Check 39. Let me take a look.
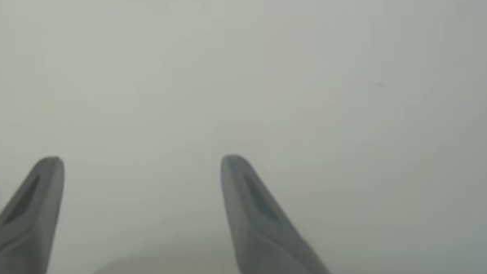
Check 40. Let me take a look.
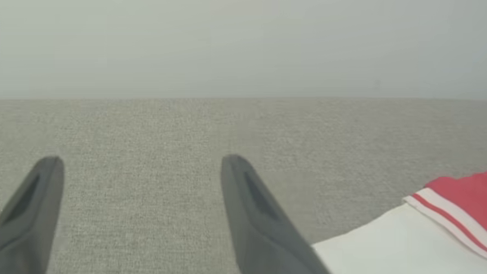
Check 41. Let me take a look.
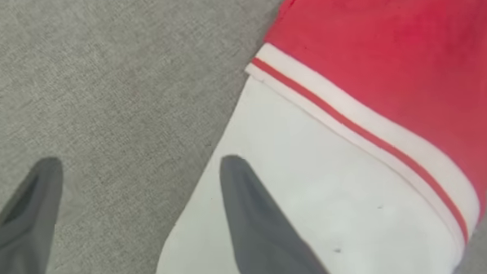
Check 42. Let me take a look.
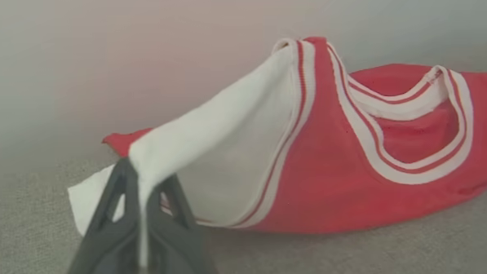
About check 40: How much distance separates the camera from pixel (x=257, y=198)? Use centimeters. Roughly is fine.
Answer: That's 9 centimetres.
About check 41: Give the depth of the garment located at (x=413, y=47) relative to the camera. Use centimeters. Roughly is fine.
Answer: Somewhere near 21 centimetres.
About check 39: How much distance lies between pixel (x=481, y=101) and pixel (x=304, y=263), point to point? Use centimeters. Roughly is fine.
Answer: About 47 centimetres, straight-line.
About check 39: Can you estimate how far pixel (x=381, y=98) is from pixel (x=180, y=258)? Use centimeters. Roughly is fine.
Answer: 29 centimetres or so.
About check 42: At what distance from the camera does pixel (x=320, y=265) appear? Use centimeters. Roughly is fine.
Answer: Approximately 24 centimetres.
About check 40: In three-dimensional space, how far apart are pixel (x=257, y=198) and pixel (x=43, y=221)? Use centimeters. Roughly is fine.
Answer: They're about 5 centimetres apart.
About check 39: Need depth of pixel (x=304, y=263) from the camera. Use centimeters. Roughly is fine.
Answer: About 7 centimetres from the camera.
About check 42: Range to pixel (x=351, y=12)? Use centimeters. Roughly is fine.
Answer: Roughly 53 centimetres from the viewpoint.
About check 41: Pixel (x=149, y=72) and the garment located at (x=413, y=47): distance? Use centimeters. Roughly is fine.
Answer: ~13 centimetres
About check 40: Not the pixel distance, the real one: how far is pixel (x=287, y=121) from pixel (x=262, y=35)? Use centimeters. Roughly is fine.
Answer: My estimate is 21 centimetres.
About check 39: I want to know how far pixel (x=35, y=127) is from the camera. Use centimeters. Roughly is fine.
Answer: Maybe 60 centimetres.
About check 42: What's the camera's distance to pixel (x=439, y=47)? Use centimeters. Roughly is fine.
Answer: That's 65 centimetres.
